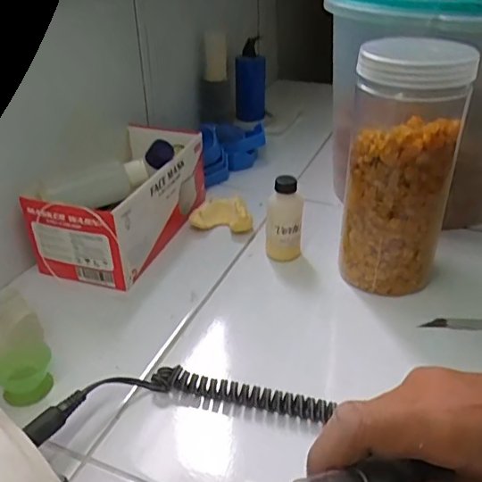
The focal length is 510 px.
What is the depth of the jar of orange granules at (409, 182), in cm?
45.4
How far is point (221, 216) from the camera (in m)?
0.56
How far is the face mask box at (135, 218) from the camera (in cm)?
55.5
